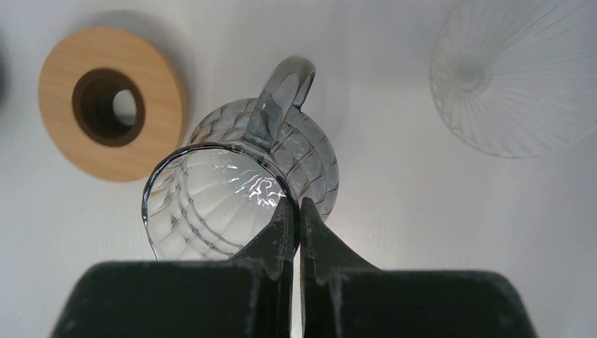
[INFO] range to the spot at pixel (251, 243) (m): 0.088
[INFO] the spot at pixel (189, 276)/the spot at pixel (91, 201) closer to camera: spot at pixel (189, 276)
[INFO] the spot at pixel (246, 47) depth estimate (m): 0.241
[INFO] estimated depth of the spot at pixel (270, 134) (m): 0.137
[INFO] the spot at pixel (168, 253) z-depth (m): 0.154
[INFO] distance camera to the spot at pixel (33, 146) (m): 0.279
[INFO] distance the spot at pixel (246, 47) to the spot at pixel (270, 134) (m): 0.136
